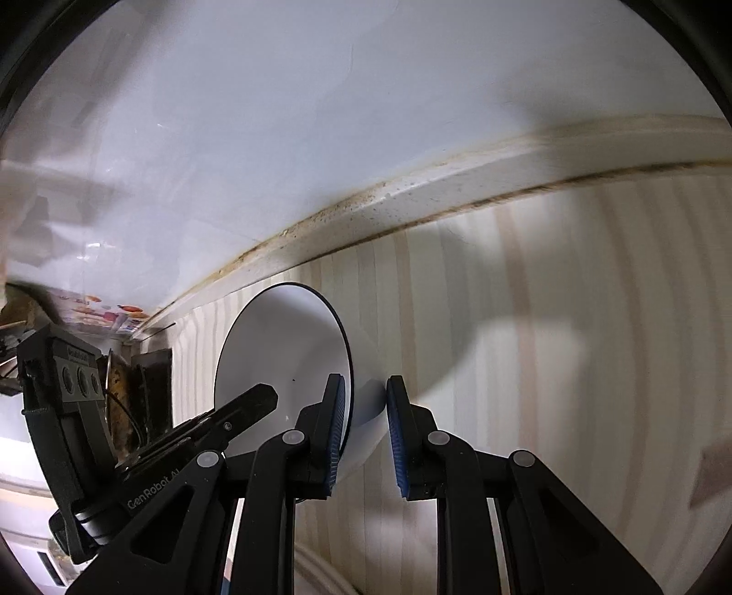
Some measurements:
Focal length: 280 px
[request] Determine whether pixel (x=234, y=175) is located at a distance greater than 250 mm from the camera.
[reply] No
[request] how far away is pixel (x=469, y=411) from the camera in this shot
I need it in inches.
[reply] 6.6 in
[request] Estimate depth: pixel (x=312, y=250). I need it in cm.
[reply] 25.7 cm
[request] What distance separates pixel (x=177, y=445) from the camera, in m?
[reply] 0.118 m
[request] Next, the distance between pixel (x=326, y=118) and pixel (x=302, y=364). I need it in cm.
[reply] 14.9 cm
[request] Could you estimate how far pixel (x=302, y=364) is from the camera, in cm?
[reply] 18.0 cm
